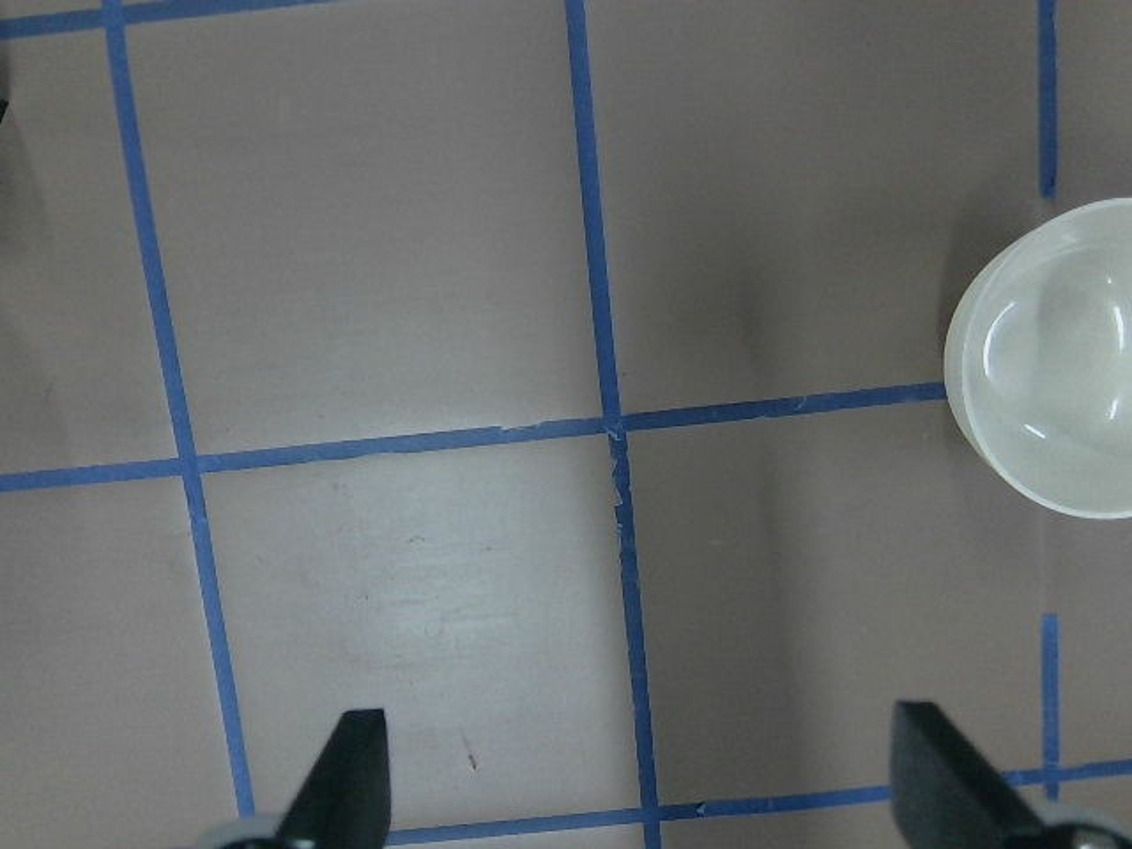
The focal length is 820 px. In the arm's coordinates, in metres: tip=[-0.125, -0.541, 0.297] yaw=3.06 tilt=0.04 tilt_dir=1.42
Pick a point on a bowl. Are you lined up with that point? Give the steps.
Bowl: at (1039, 335)
Going straight down, the gripper lands at: (594, 451)
Offset right in the picture: about 0.241 m
Offset up in the picture: about 0.062 m
Picture right, in the arm's axes = (cos(yaw), sin(yaw)) = (cos(3.06), sin(3.06)) = (-0.997, 0.082)
Picture up, in the arm's axes = (-sin(yaw), cos(yaw)) = (-0.082, -0.997)
Move = offset right * picture right + offset up * picture up = 0.241 * (-0.997, 0.082) + 0.062 * (-0.082, -0.997) = (-0.245, -0.042) m
Goal = tip + move = (-0.125, -0.541) + (-0.245, -0.042) = (-0.370, -0.583) m
Length of the move = sqrt((-0.245)^2 + (-0.042)^2) = 0.249 m
Lined up (within 0.02 m)? 0.249 >= 0.02, so no
